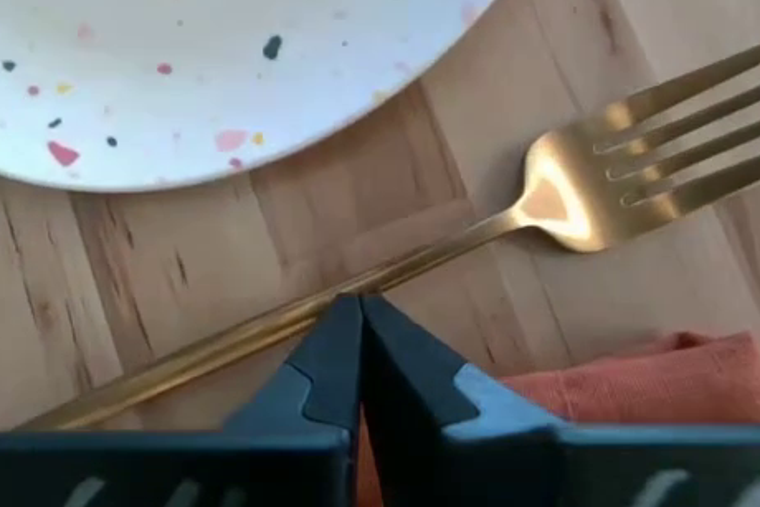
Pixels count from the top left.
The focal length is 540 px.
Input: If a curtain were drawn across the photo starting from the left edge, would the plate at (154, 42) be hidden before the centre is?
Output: yes
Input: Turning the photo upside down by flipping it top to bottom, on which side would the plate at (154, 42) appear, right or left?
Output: left
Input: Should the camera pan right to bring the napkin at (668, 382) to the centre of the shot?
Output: yes
